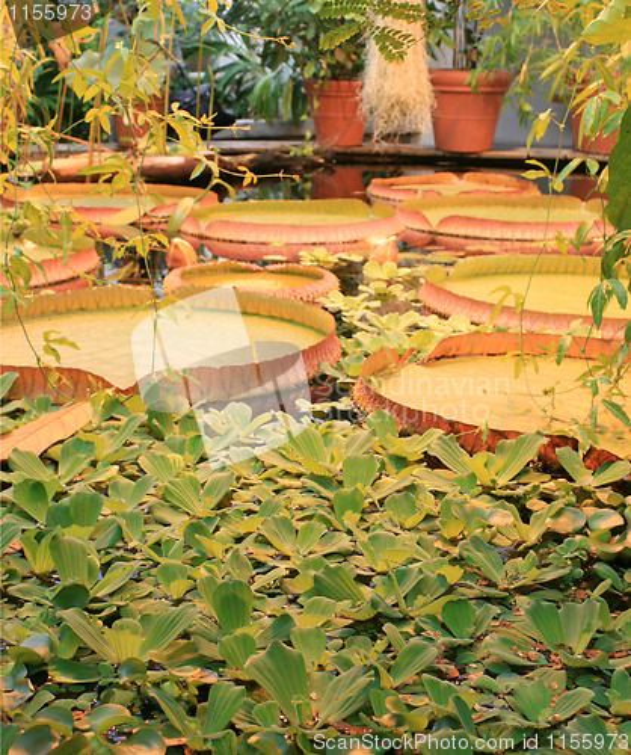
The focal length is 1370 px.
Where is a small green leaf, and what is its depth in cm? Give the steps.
Position in the image: (281, 677)
Edges: (267, 648), (299, 724)
Apparent size = sqrt((299 - 267)^2 + (724 - 648)^2) = 82 px
Physical size: about 13.5 cm
Distance = focal length * physical size / apparent size = 1370 * 13.5 / 82 = 225.5 cm
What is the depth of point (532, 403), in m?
2.832
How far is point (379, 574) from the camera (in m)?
2.457
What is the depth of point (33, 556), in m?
2.435
